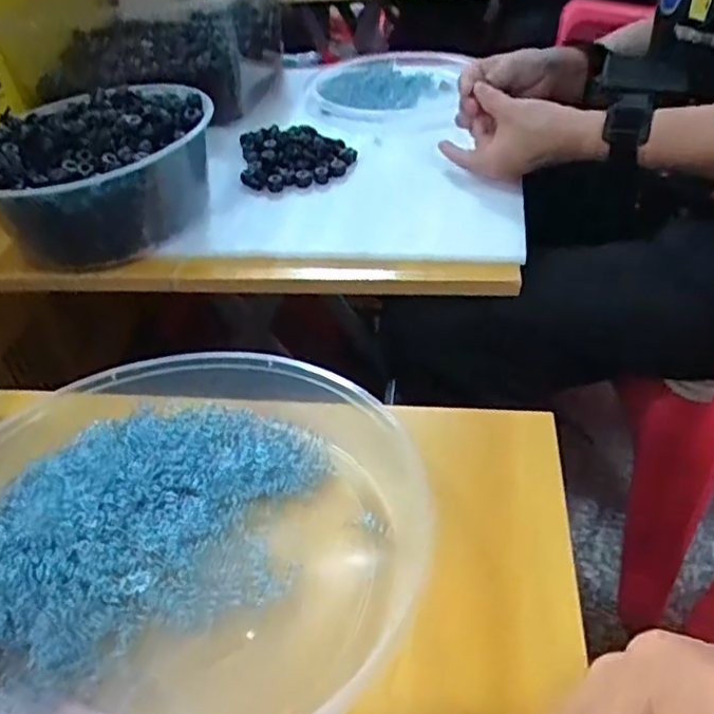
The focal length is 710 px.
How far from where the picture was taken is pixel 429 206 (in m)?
0.727

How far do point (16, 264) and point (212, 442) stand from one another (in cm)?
44.1

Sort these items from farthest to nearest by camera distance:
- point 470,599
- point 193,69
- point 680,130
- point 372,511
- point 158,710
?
point 193,69 > point 680,130 > point 372,511 > point 470,599 > point 158,710

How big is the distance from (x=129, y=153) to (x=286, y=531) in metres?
0.399

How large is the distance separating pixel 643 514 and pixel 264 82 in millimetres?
686

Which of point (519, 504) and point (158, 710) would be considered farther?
point (519, 504)

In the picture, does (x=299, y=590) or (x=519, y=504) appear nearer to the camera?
(x=299, y=590)

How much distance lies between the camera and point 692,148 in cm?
57.6

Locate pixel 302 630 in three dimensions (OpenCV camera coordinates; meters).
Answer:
(-0.023, 0.115, 0.294)

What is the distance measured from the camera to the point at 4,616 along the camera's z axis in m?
0.291

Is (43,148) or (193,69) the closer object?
(43,148)

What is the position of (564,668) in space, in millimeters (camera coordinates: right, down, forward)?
(82, 123, 280)

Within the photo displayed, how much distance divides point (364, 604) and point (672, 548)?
607mm

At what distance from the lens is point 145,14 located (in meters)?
1.013

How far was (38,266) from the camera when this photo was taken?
0.629 m

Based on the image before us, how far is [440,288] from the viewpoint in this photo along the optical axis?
0.588 m

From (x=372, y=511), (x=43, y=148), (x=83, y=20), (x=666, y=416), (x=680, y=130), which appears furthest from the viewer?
(x=83, y=20)

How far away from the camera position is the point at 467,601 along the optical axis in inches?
11.83

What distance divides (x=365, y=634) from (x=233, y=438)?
0.129 meters

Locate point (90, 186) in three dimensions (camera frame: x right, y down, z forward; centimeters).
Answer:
(-21.6, -13.8, 57.2)

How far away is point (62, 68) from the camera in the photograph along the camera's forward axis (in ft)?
2.794

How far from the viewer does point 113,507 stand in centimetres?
33.3

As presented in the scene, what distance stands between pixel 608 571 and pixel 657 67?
24.33 inches
